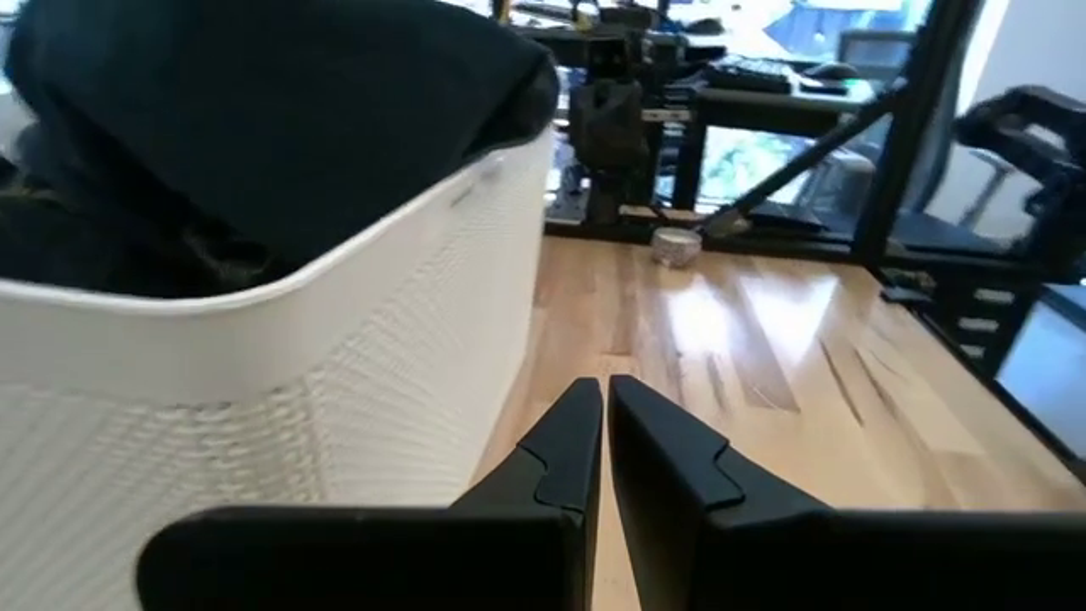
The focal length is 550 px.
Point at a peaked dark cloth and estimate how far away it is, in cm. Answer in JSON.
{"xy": [250, 119], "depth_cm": 17.7}
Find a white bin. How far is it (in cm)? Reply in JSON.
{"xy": [307, 389], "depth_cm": 13.1}
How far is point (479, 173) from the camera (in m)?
0.226
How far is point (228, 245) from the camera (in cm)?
19.1
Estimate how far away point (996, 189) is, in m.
1.733
